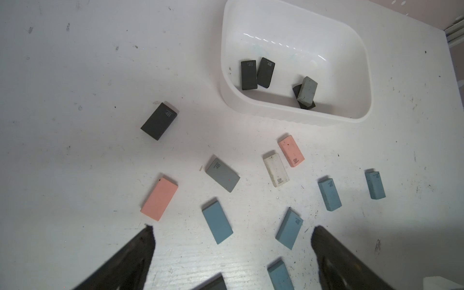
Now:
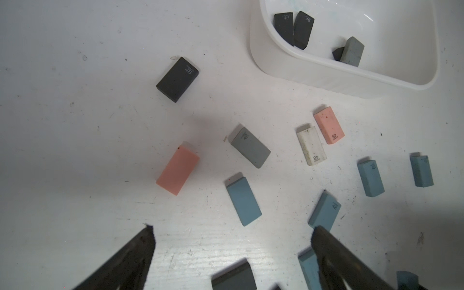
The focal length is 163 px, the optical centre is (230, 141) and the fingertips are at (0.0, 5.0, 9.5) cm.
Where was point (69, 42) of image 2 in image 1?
[67, 96]
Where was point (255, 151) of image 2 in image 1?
[226, 178]
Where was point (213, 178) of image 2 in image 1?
[190, 203]
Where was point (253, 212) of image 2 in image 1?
[226, 231]
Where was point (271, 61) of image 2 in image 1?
[236, 104]
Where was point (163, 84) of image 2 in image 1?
[147, 126]
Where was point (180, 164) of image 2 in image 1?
[161, 193]
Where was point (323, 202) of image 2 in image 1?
[287, 218]
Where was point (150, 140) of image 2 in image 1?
[135, 174]
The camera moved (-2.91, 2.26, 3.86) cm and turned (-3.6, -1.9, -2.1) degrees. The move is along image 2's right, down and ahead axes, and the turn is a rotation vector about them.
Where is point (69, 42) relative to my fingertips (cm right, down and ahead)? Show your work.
Same point in image 1: (67, 96)
Lens distortion: small, but non-square pixels can throw off triangulation
Depth by eye ~ 17.0 cm
Right of the camera ~ -16.9 cm
Down from the camera ~ -9.7 cm
Offset = (right, down, depth) - fingertips = (-16.9, -9.7, 17.0) - (0.0, 5.0, 9.5) = (-16.9, -14.7, 7.5) cm
Would the fingertips close on that exact spot? no
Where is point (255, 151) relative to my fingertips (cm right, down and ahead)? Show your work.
Same point in image 1: (226, 178)
Lens distortion: small
With the camera's turn undone = (226, 178) rotated by (3.6, 1.9, 2.1) degrees = (230, 167)
Parallax in x = 230 - 255 = -25 px
Pixels from centre = 230 - 230 = 0 px
Depth = (focal length * move right - pixels from centre * move ahead) / parallax = (163 * (-2.91) - 0 * 3.86) / (-25) = (-474.33 - 0) / (-25) = -474.33 / (-25) = 19.0 cm
Right of the camera = (x - centre x) * depth / focal length = (255 - 230) * 19.0 / 163 = 2.9 cm
Down from the camera = (y - centre y) * depth / focal length = (151 - 141) * 19.0 / 163 = 1.2 cm
Offset = (right, down, depth) - fingertips = (2.9, 1.2, 19.0) - (0.0, 5.0, 9.5) = (2.9, -3.8, 9.5) cm
Would the fingertips close on that exact spot? no
